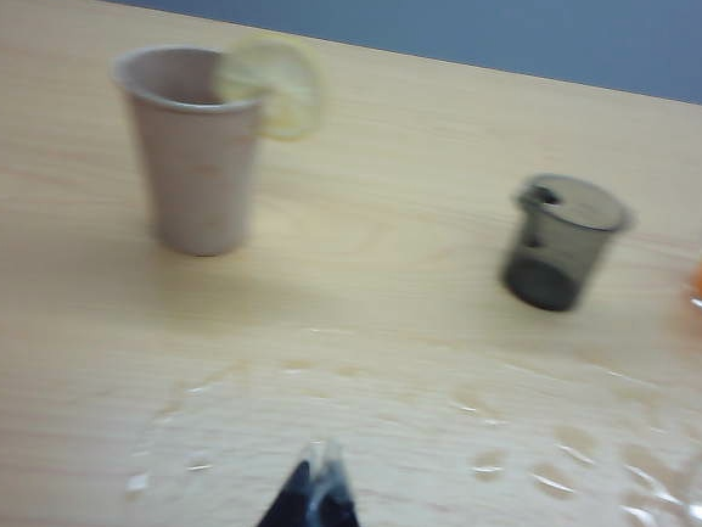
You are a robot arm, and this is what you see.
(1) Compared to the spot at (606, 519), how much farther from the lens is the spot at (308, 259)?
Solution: Around 10.3 cm.
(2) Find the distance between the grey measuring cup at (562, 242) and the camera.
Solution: Around 29.5 cm.
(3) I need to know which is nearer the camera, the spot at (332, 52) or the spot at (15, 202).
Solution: The spot at (15, 202).
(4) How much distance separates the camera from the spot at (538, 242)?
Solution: Around 30.4 cm.
